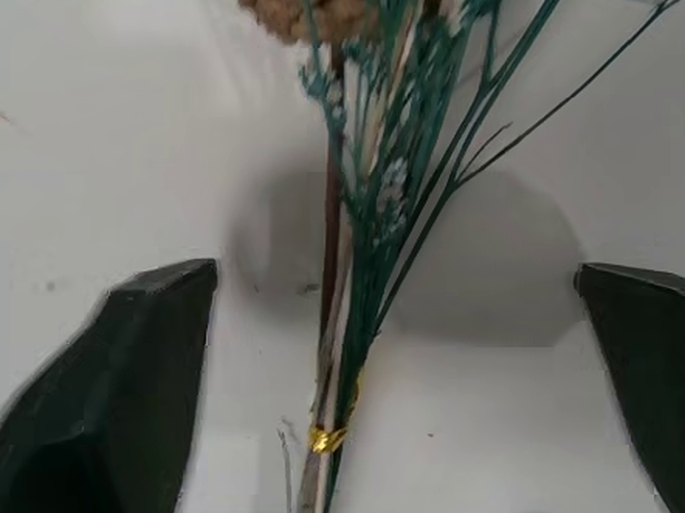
What's the distance from my viewpoint to the grey-green bouquet @ column 372, row 239? A rough figure will do. Don't use digits.
=> Ten centimetres
For the log: distance between the grey-green bouquet @ column 372, row 239 and the point at column 397, row 127? A rough figure will do. Don't use digits.
=> Two centimetres
Measure how far the point at column 129, row 183 and the point at column 178, row 179 are from each other. A rough figure will do. Don't use digits.
=> One centimetre
Please identify which of the point at column 625, row 417 and the point at column 172, row 236 is nearest the camera.
=> The point at column 625, row 417
